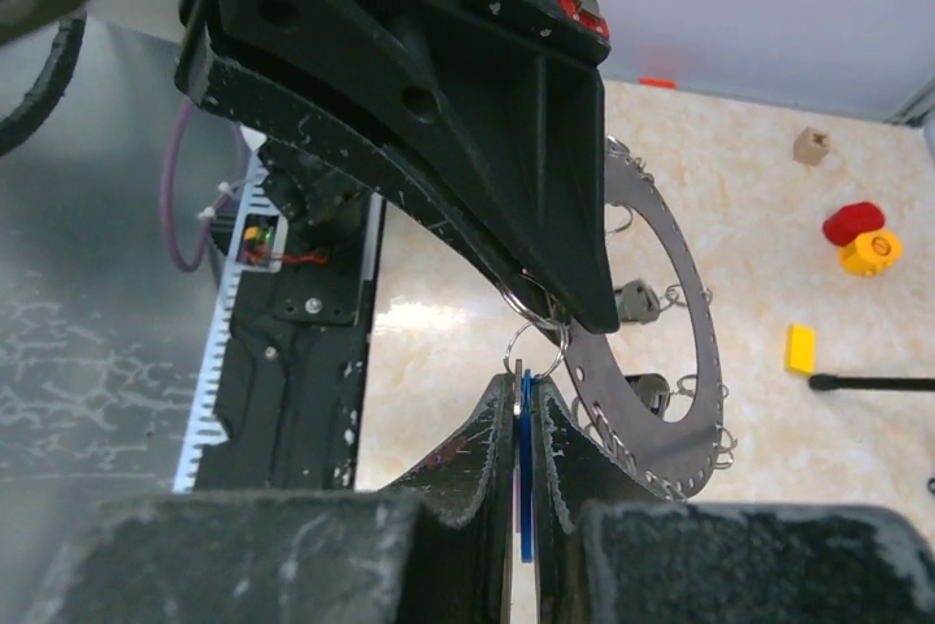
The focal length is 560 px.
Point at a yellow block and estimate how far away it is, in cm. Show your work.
Location: (801, 334)
Endpoints: (799, 372), (801, 325)
Apparent size = sqrt((801 - 799)^2 + (372 - 325)^2) = 47 px
True size ≈ 5.0 cm
Distance from the camera = focal length * true size / apparent size = 560 * 5.0 / 47 = 59.6 cm
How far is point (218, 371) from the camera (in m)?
0.463
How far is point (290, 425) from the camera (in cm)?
45.8
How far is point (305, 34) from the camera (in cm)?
11.6
